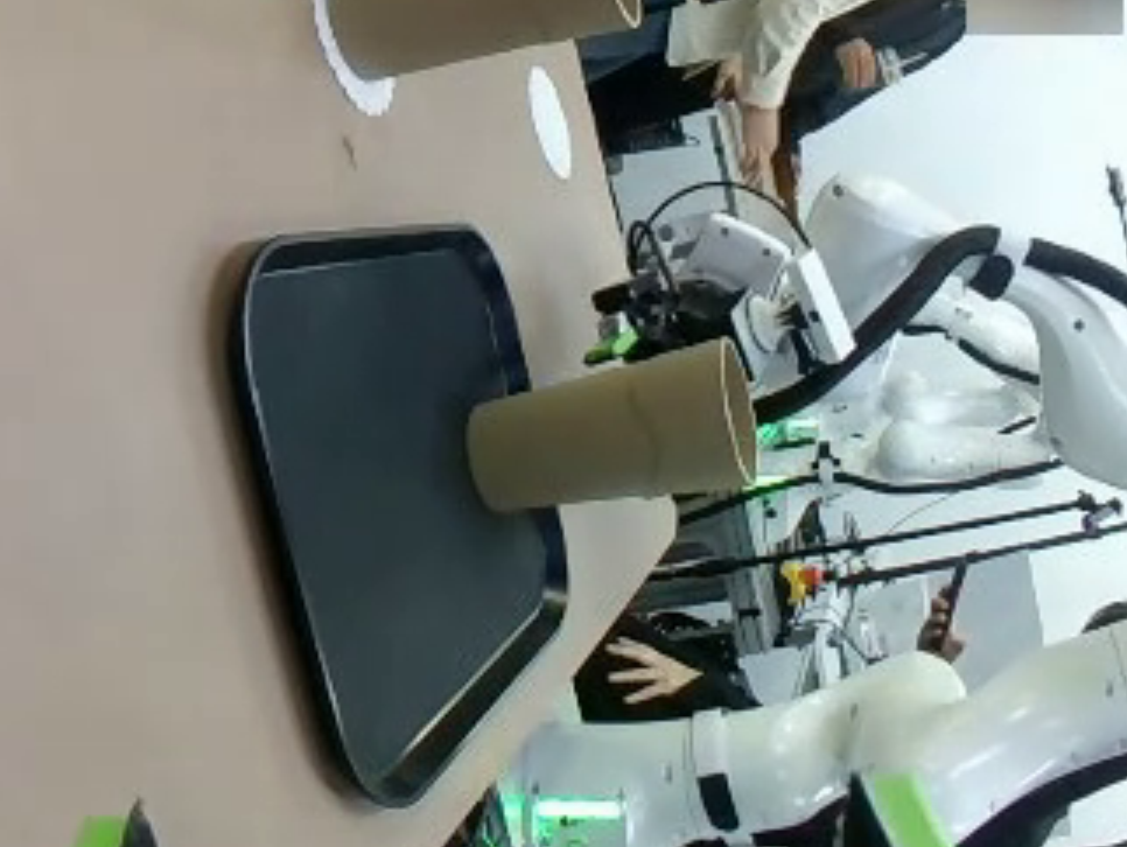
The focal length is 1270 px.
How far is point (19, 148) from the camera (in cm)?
40.6
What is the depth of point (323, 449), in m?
0.576
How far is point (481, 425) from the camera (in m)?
0.737
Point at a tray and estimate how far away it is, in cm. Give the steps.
Position in the image: (372, 341)
Edges: (348, 237), (465, 735)
Apparent span = √((465 - 348)² + (735 - 237)²) = 512 px
Actual span ≈ 26.1 cm
Distance from the camera = focal length · actual span / apparent span = 1270 · 26.1 / 512 = 64.7 cm
